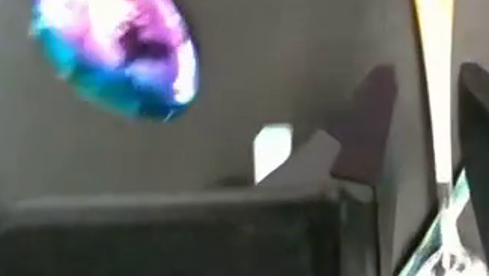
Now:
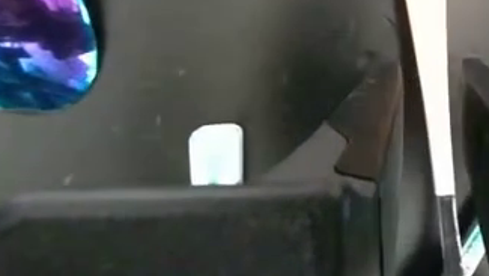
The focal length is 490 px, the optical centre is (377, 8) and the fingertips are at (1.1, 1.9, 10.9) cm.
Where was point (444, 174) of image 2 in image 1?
[438, 162]
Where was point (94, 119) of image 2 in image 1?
[191, 122]
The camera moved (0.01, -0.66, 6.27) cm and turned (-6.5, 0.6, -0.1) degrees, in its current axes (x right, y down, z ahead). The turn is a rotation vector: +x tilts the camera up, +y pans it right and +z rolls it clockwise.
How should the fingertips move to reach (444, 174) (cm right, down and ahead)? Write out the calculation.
Same point in image 1: (438, 162)
Lens distortion: small
Corrected for the turn = (438, 162) rotated by (6.5, -0.6, 0.1) degrees = (431, 103)
Shift in y = 103 - 174 = -71 px
Pixels from centre = 103 - 8 = 95 px
Depth = (focal length × move down - pixels from centre × move ahead) / shift = (490 × (-0.66) - 95 × 6.27) / (-71) = (-323.4 - 595.65) / (-71) = -919.05 / (-71) = 12.9 cm
Right of the camera = (x - centre x) × depth / focal length = (444 - 377) × 12.9 / 490 = 1.8 cm
Down from the camera = (y - centre y) × depth / focal length = (174 - 8) × 12.9 / 490 = 4.4 cm
Offset = (right, down, depth) - fingertips = (1.8, 4.4, 12.9) - (1.1, 1.9, 10.9) = (0.7, 2.5, 2.0) cm
Would closing now pinch that exact spot? no
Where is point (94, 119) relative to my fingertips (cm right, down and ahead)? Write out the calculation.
Same point in image 1: (191, 122)
Lens distortion: small
Corrected for the turn = (191, 122) rotated by (6.5, -0.6, 0.1) degrees = (189, 65)
Shift in x = 189 - 94 = 95 px
Pixels from centre = 189 - 377 = -188 px
Depth = (focal length × move right - pixels from centre × move ahead) / shift = (490 × 0.01 - (-188) × 6.27) / 95 = (4.9 - (-1178.76)) / 95 = 1183.66 / 95 = 12.5 cm
Right of the camera = (x - centre x) × depth / focal length = (94 - 377) × 12.5 / 490 = -7.2 cm
Down from the camera = (y - centre y) × depth / focal length = (119 - 8) × 12.5 / 490 = 2.8 cm
Offset = (right, down, depth) - fingertips = (-7.2, 2.8, 12.5) - (1.1, 1.9, 10.9) = (-8.3, 0.9, 1.6) cm
Would closing now pinch that exact spot? no
